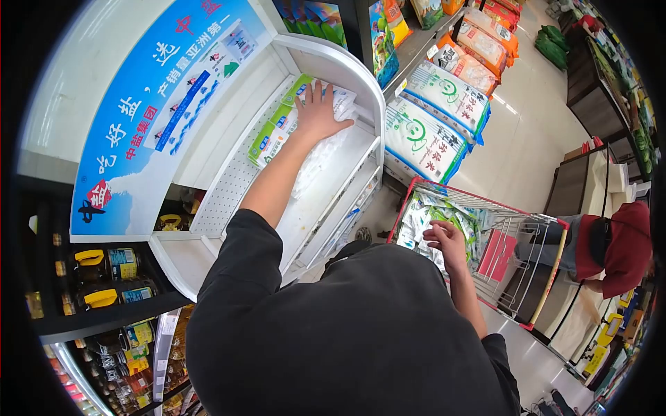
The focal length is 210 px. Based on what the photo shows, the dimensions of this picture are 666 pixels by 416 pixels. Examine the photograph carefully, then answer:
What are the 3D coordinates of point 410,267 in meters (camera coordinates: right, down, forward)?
(0.135, 0.108, 0.391)

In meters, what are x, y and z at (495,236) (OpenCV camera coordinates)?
(0.699, 0.112, 0.776)

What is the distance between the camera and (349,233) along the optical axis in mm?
1542

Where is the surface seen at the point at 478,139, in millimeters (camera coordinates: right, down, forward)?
(773, -404, 964)

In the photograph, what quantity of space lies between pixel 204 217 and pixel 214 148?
8.68 inches

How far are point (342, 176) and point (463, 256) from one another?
397 millimetres

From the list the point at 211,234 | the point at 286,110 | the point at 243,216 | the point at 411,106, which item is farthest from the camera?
the point at 411,106

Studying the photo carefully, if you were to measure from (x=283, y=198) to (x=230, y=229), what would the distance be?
0.396 feet

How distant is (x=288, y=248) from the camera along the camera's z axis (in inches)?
24.76

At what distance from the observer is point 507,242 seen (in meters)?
0.78

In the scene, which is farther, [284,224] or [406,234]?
[406,234]

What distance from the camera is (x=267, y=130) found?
0.54 meters

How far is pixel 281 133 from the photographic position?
0.52m

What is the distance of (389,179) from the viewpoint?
1479mm

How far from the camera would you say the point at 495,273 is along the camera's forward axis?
806mm

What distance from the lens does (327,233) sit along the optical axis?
0.95 metres

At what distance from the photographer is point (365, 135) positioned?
616 millimetres

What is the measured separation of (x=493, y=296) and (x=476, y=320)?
24.57 inches

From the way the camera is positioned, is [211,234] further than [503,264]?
No

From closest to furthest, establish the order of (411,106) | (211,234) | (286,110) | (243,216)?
(243,216), (286,110), (211,234), (411,106)

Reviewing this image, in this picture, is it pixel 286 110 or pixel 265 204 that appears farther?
pixel 286 110

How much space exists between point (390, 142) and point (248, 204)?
81.9 cm

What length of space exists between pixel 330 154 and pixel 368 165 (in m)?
0.35
